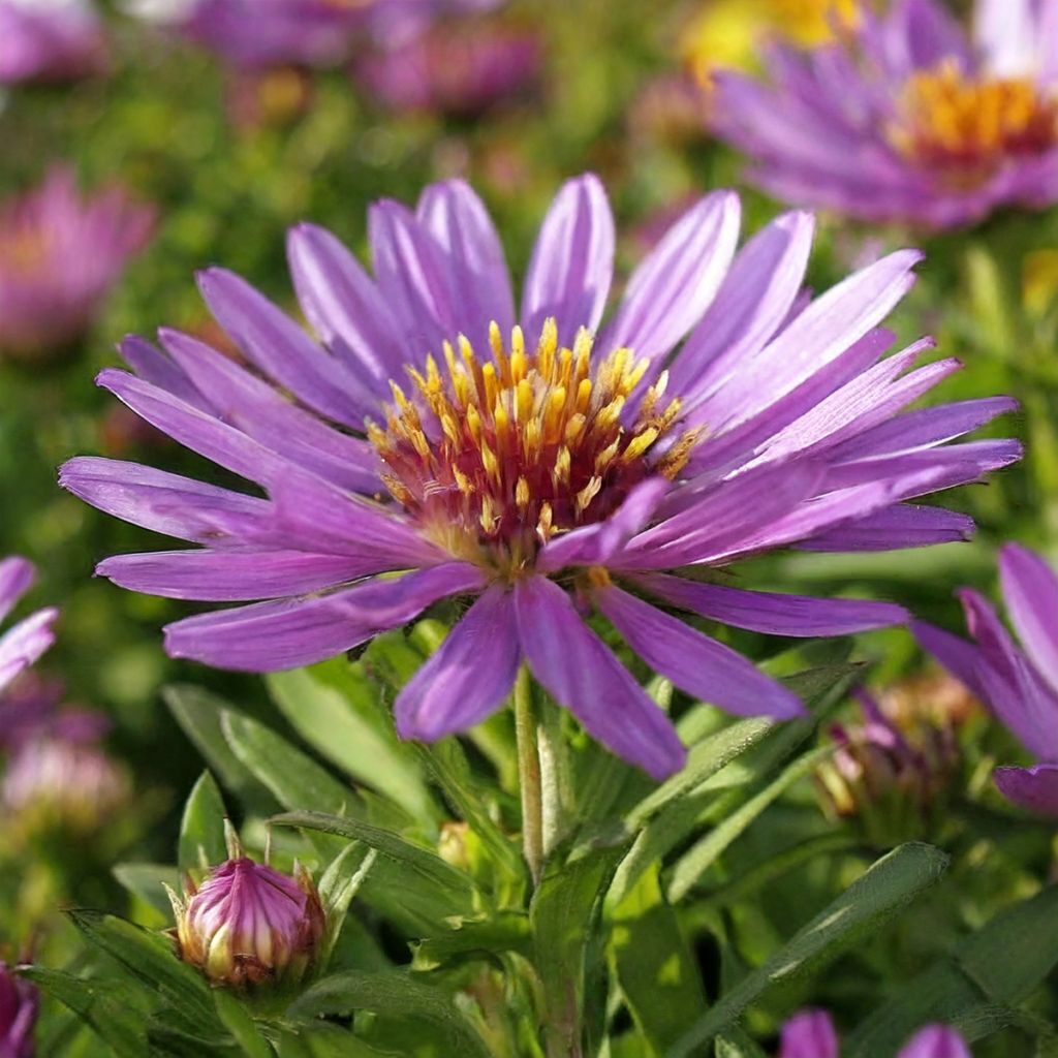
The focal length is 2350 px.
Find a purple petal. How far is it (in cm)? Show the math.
Location: (314, 622)
Edge pixels: (172, 654), (479, 581)
Apparent size = sqrt((479 - 172)**2 + (654 - 581)**2) = 316 px
Physical size ~ 1.3 cm
Depth = focal length * physical size / apparent size = 2350 * 1.3 / 316 = 9.7 cm
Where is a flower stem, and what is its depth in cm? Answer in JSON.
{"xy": [529, 774], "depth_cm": 10.2}
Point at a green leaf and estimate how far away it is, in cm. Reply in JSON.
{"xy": [389, 849], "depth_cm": 9.7}
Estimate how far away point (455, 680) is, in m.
0.093
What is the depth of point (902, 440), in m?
0.103
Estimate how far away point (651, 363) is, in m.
0.122
